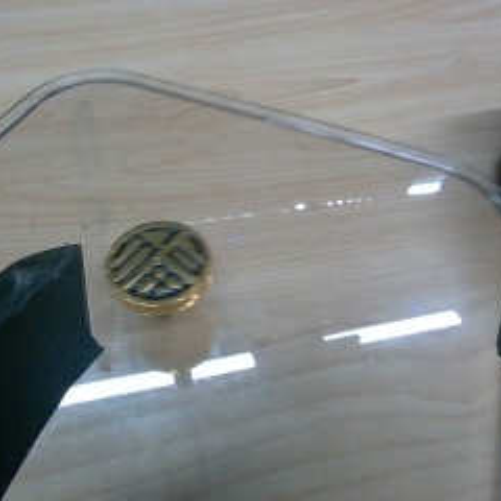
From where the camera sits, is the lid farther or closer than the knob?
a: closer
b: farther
b
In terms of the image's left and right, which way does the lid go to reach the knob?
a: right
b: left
b
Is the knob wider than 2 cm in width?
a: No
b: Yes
b
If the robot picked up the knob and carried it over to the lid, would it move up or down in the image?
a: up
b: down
a
